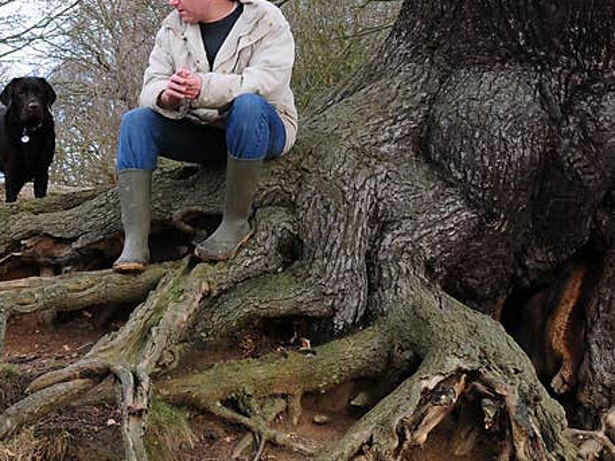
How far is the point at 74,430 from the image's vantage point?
413cm

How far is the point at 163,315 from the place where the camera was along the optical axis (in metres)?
4.51

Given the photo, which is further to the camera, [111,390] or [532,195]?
[532,195]

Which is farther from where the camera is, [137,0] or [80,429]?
[137,0]

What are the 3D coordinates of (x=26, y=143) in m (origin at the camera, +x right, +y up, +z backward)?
(-2.42, 0.75, -7.74)

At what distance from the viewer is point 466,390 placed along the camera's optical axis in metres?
4.69

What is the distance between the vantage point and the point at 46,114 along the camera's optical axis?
7643 millimetres

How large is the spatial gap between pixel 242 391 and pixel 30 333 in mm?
1561

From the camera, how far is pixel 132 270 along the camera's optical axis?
506 centimetres

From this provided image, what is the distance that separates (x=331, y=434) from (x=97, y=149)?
40.6ft

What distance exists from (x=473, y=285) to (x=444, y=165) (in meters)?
0.77

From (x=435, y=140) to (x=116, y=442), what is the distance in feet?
9.26

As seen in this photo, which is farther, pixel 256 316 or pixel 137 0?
pixel 137 0

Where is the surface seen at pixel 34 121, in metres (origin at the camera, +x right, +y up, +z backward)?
(-2.28, 0.91, -7.54)

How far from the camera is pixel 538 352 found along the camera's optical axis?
6.07 metres

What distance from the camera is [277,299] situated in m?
5.01

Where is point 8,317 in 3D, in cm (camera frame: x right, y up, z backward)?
(-154, -45, -460)

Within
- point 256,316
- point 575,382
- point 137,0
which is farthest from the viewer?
point 137,0

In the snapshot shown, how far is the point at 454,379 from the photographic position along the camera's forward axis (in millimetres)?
4621

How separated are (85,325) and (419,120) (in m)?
2.46

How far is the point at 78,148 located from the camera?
16747 mm

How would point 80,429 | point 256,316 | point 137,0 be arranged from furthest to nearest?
point 137,0 > point 256,316 > point 80,429

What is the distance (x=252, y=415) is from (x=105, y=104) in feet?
40.3
